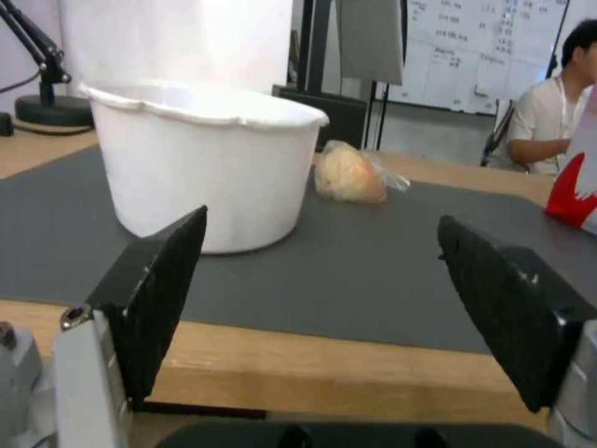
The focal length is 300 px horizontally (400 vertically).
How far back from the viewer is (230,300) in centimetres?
22.1

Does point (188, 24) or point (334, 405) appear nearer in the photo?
point (334, 405)

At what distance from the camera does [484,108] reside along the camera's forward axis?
305.0 centimetres

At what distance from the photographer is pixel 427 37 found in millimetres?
2831

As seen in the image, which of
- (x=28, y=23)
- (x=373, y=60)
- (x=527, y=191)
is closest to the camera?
(x=28, y=23)

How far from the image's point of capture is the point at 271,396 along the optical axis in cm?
18.3

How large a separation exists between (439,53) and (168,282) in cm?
335.9

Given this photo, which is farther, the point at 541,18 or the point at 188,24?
the point at 541,18

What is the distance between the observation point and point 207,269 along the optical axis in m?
0.245

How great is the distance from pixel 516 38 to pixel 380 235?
3490mm

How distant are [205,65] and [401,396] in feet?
2.394

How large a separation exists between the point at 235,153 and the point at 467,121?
3634 mm

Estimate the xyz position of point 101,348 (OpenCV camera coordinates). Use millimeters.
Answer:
(-46, 21, 69)

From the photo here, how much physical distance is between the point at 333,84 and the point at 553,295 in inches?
119.12

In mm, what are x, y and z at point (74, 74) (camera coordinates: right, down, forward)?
(-552, -279, 733)

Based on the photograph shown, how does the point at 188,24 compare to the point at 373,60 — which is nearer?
the point at 188,24

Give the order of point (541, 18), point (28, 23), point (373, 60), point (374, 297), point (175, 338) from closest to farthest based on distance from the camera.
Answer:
point (175, 338), point (374, 297), point (28, 23), point (373, 60), point (541, 18)

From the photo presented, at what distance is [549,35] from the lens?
2855 millimetres

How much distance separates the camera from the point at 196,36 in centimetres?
72.2

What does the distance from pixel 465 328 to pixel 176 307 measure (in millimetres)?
215

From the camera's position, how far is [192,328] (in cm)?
19.3

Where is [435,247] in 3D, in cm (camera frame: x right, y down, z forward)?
(15.5, 1.8, 33.9)

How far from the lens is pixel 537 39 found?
9.411ft
